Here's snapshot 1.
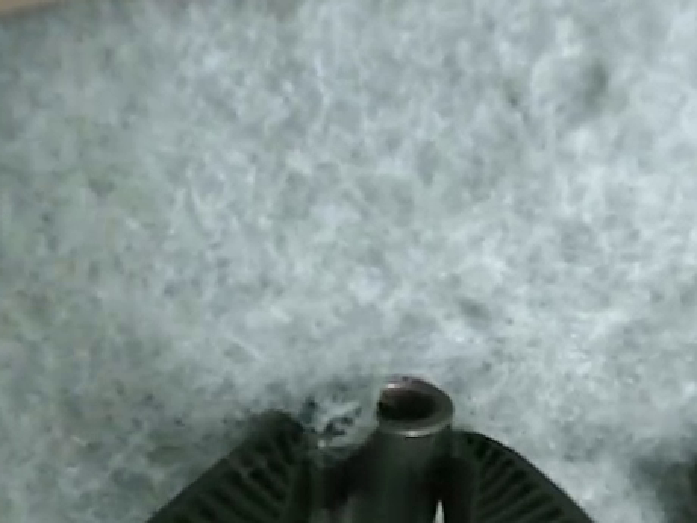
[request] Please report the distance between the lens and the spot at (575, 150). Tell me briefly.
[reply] Maybe 8.6 cm.
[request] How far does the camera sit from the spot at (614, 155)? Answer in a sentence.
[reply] It's about 8.5 cm away.
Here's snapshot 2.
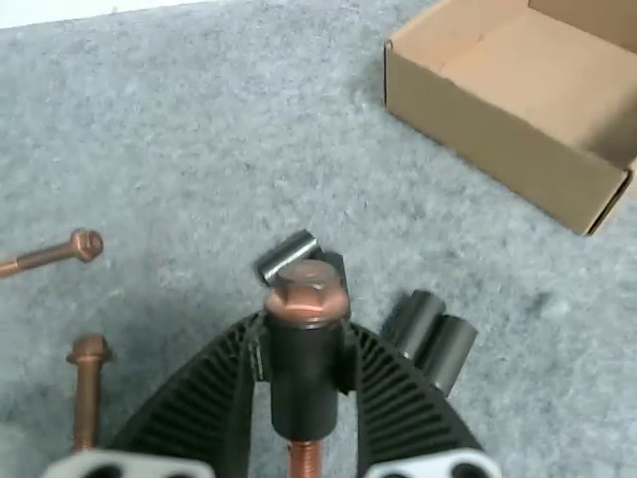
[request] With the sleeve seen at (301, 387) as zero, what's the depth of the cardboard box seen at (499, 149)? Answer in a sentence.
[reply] It's 13.3 cm deeper.
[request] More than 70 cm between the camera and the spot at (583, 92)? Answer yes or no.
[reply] No.
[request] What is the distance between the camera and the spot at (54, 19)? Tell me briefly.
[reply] Looks like 41.4 cm.
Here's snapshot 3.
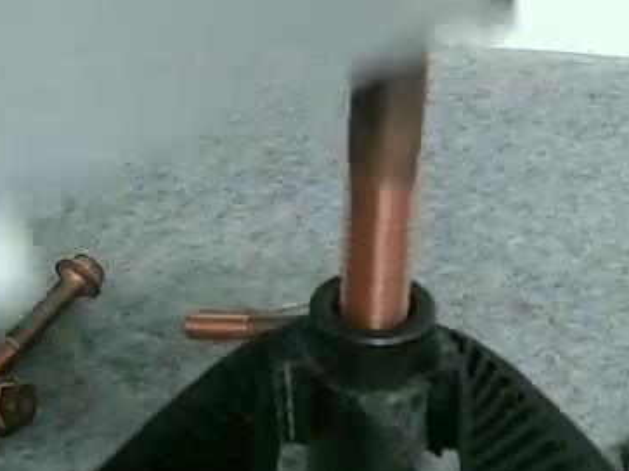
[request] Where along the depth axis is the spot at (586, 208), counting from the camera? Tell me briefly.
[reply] Estimated at 33.1 cm.
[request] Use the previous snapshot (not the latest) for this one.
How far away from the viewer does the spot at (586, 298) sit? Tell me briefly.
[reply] About 21.9 cm.
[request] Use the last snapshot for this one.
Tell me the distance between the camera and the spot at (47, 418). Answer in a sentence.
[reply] It's about 29.6 cm away.
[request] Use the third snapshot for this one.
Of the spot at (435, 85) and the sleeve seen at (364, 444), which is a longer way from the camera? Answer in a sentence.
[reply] The spot at (435, 85) is the more distant one.
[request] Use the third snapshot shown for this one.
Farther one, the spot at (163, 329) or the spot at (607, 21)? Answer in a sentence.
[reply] The spot at (607, 21) is the farther one.
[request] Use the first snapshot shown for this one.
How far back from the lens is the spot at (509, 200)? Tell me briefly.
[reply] Around 8.9 cm.
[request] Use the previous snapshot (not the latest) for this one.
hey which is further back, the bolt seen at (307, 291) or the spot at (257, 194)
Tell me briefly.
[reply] Looks like the spot at (257, 194).
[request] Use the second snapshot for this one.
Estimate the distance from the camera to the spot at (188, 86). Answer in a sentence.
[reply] The camera is 34.3 cm from the spot at (188, 86).
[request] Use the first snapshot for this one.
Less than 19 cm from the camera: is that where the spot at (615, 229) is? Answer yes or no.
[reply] Yes.
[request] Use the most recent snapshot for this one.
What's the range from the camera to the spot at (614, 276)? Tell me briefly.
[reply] 29.4 cm from the camera.
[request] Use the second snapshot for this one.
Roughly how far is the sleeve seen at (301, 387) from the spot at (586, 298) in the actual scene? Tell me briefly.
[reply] Around 16.8 cm.
